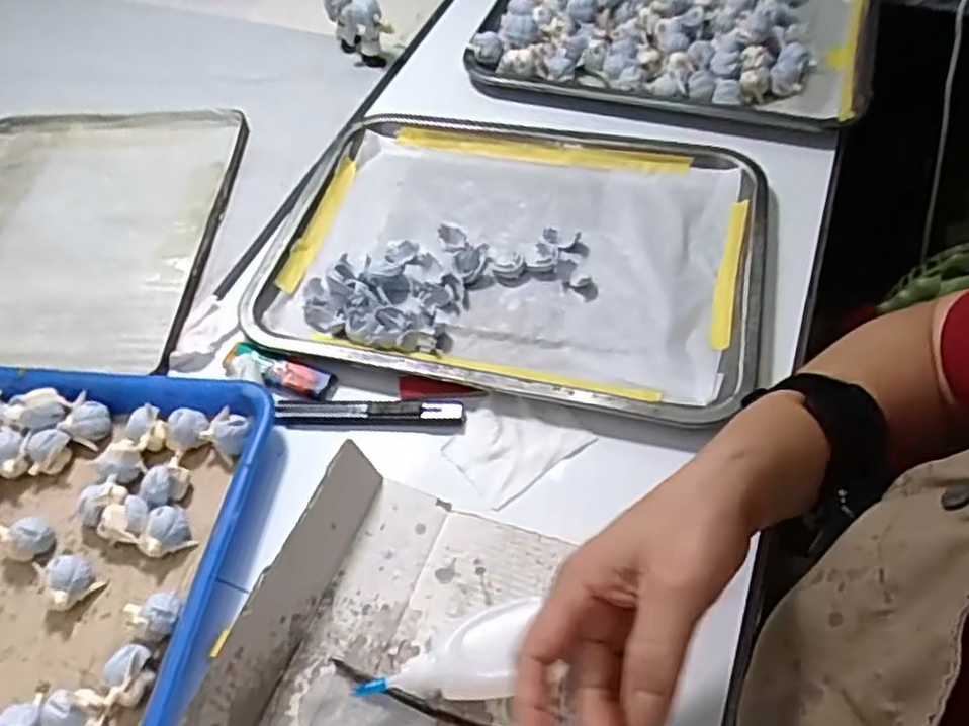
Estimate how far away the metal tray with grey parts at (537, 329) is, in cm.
54.5
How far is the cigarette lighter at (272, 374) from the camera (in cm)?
50.3
